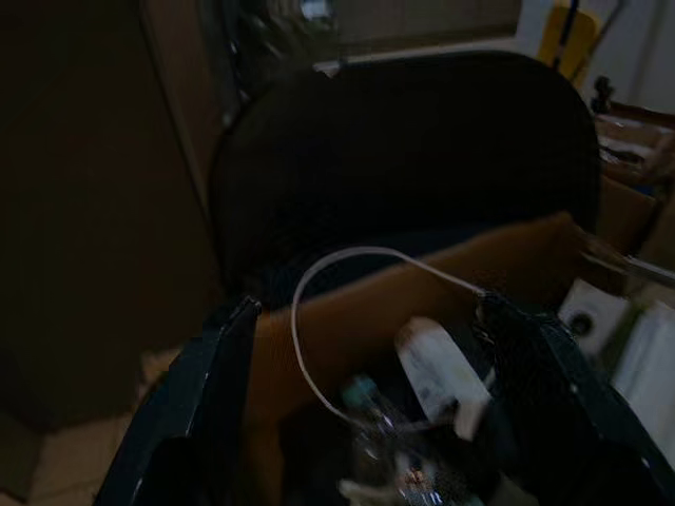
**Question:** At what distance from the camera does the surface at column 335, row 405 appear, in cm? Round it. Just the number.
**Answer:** 42

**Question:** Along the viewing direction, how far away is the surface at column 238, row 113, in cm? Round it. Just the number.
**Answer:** 39

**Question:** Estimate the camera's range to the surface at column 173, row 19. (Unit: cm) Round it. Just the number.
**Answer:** 47

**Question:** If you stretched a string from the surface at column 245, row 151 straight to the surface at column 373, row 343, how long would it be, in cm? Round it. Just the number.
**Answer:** 22

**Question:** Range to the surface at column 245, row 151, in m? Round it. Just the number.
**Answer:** 0.39

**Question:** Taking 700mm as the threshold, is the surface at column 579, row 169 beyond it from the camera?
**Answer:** No.

